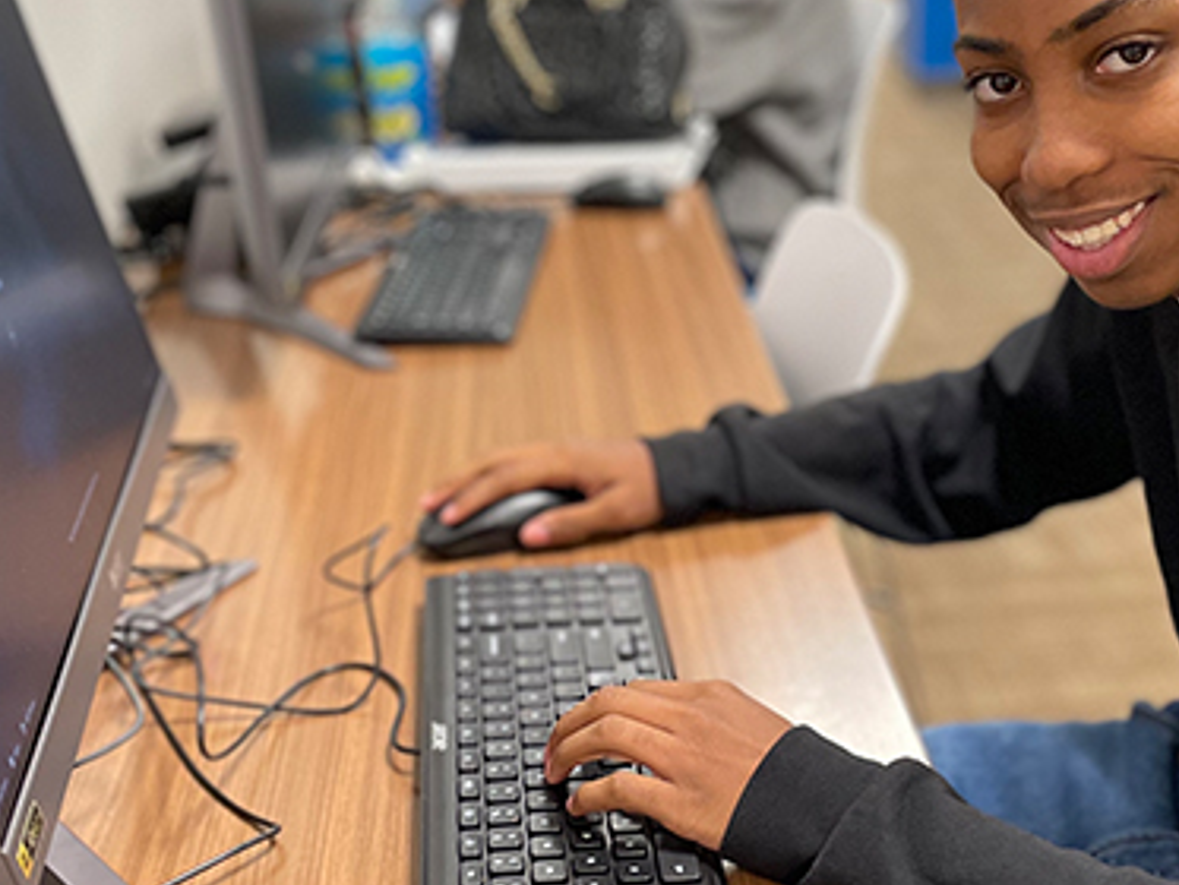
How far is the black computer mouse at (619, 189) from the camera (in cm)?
194.6
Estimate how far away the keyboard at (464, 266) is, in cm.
166.9
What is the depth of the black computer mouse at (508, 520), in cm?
114.4
